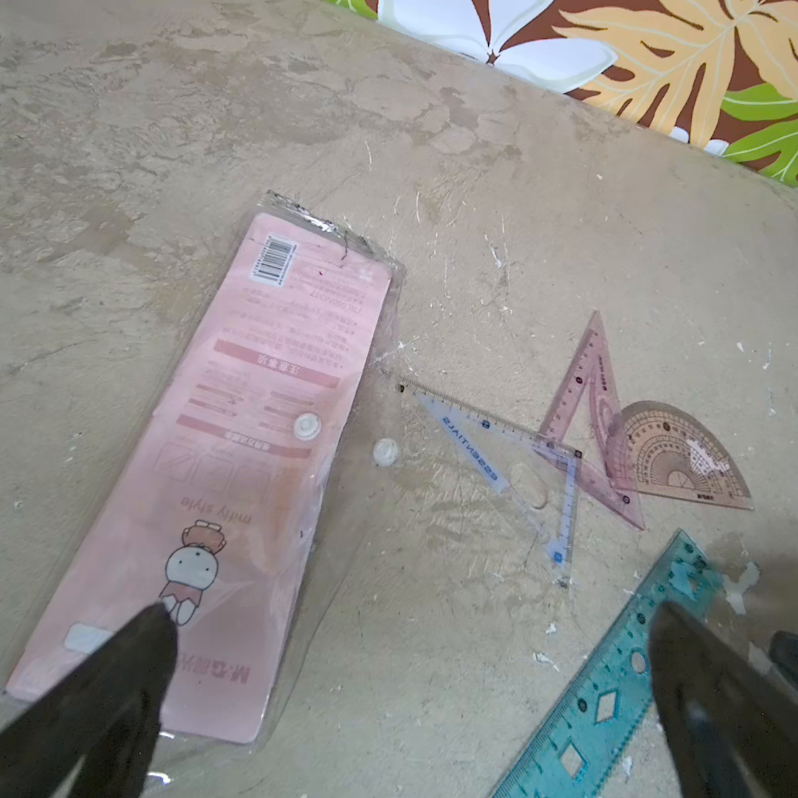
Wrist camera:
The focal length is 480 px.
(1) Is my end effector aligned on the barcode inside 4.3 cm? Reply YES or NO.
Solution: NO
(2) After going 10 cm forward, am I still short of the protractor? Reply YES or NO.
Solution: YES
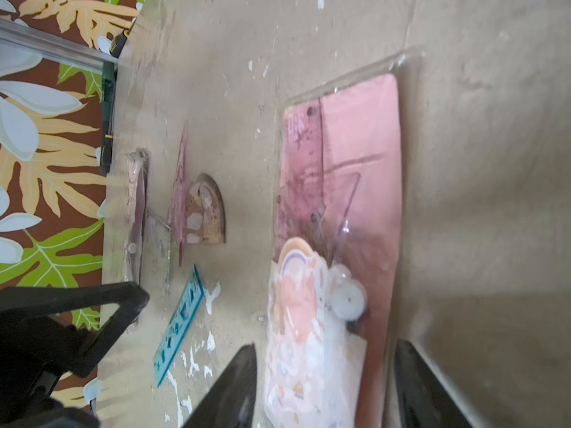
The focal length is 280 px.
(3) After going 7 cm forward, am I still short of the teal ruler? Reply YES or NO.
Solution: YES
